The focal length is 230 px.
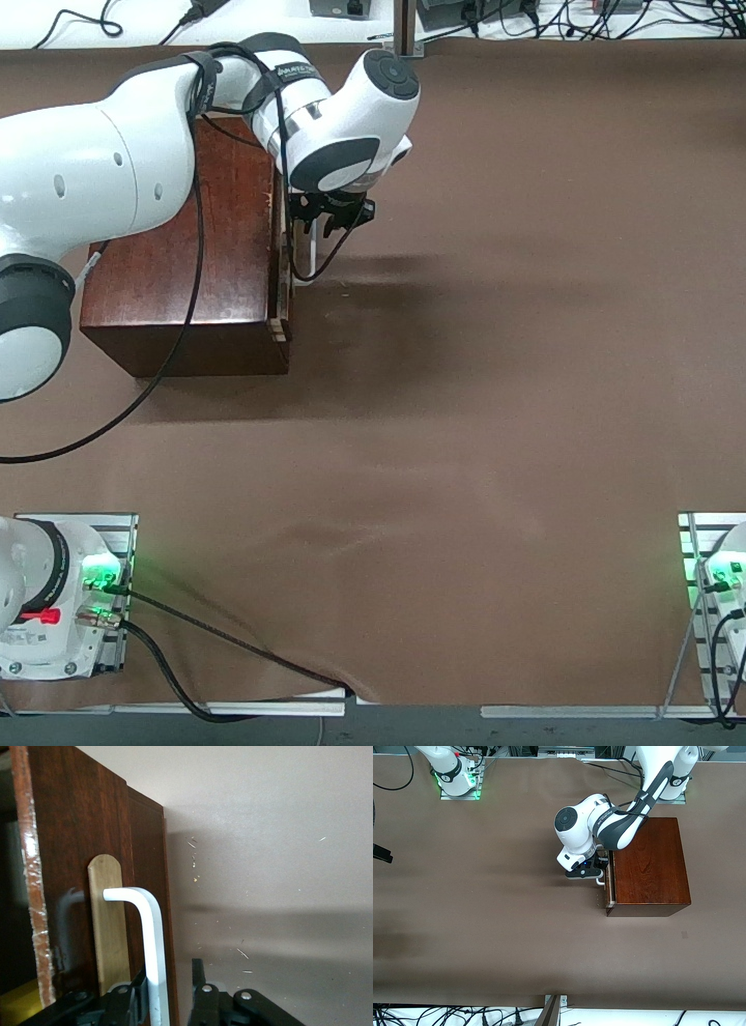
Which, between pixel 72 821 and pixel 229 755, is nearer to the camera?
pixel 72 821

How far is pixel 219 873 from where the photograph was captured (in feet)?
0.866

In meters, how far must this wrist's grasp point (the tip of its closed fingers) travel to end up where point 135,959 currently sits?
0.032

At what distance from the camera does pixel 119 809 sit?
6.62 inches

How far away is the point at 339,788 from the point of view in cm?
21.8

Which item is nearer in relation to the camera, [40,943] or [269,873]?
[40,943]

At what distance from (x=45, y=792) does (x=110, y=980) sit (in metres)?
0.109

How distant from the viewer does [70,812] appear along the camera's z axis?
0.123m

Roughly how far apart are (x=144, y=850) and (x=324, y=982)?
0.771ft

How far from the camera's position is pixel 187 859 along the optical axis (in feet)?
0.901

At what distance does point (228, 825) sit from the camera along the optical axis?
0.839 ft

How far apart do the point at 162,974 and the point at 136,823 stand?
145 millimetres

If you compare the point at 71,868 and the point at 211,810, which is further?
the point at 211,810

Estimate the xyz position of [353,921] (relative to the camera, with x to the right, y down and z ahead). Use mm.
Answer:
(166, 33, 224)

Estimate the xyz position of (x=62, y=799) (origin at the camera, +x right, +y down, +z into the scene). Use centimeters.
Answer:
(-6.6, -4.7, 11.8)

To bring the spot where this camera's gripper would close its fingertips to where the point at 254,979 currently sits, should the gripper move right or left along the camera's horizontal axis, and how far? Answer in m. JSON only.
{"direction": "right", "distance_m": 0.088}

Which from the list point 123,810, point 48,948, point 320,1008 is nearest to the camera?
point 48,948

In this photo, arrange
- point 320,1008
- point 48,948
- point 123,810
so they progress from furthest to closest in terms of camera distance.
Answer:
point 320,1008
point 123,810
point 48,948

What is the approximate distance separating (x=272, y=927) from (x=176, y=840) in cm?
15.1

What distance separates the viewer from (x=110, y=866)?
0.146 m

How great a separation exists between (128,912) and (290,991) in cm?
20.3

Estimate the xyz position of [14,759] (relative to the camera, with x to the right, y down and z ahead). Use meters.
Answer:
(-0.080, -0.060, 0.104)

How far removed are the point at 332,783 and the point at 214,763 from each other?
0.123m

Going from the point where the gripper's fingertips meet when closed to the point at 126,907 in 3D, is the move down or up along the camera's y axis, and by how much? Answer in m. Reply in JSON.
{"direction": "up", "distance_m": 0.048}

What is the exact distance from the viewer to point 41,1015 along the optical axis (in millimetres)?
97

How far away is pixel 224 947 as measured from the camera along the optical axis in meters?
0.269

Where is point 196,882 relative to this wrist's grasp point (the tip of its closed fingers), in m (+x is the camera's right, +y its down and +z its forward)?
(0.020, -0.070, 0.109)
